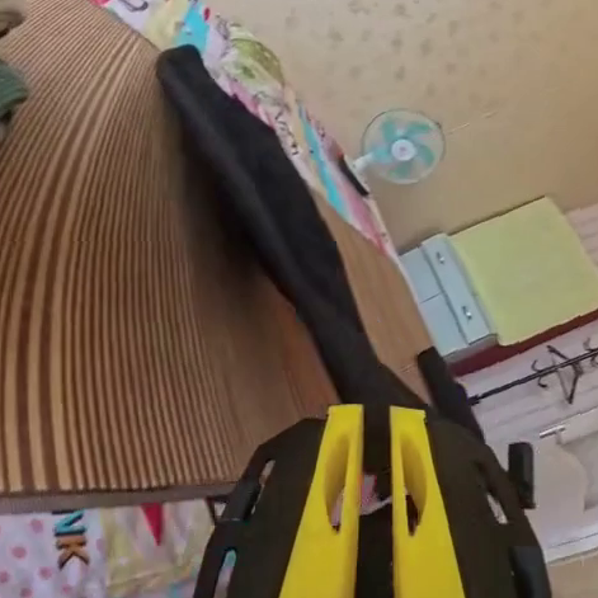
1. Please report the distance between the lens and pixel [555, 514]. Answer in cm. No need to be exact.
Its depth is about 169cm.
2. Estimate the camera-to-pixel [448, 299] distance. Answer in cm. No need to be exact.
225cm, roughly.
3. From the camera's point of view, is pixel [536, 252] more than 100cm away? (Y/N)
Y
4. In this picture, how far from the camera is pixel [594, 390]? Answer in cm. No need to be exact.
Maybe 183cm.
